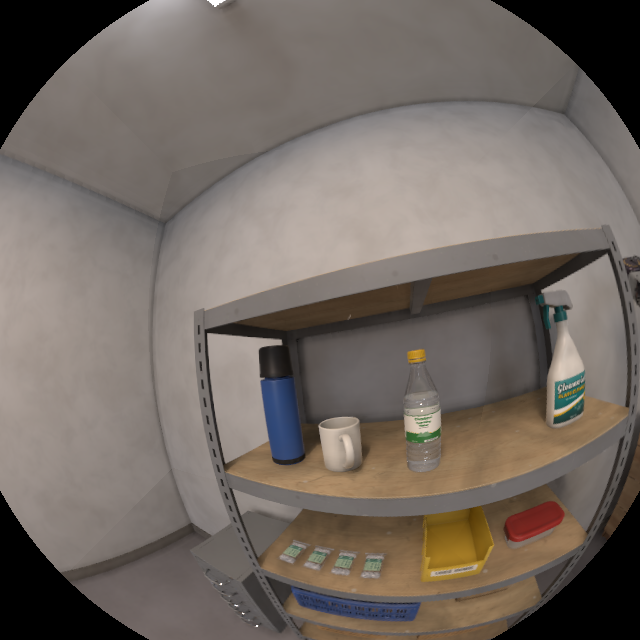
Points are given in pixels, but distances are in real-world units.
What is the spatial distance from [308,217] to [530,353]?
97.9cm

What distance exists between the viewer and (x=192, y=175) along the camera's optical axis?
105.4 cm

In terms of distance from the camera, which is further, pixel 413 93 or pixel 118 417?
pixel 118 417

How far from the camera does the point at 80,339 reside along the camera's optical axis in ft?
2.38

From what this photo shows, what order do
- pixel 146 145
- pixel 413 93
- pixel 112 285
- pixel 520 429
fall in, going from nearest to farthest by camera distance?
pixel 520 429 → pixel 413 93 → pixel 146 145 → pixel 112 285

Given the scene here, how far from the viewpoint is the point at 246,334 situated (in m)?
0.58

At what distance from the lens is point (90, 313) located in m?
0.81

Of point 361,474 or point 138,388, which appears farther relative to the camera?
point 138,388

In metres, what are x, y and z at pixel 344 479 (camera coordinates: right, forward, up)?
(0.043, 0.314, -0.282)

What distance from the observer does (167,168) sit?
0.92m

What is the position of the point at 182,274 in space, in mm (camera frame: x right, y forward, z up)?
(-861, 1162, 285)

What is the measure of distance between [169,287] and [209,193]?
69.9 cm

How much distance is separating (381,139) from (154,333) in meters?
1.82

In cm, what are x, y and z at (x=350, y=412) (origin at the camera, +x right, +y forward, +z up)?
(10.2, 68.3, -31.0)

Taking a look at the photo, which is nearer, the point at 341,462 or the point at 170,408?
the point at 341,462

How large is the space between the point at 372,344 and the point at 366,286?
0.43 metres

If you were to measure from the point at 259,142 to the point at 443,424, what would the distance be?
1557 millimetres

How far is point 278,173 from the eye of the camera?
95.7 centimetres

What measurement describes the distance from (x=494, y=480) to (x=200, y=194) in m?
1.94

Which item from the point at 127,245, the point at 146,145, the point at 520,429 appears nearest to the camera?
the point at 520,429

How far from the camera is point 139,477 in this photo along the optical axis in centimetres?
82.0

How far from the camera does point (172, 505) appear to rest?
0.93 meters

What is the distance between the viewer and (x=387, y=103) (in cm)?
72.4
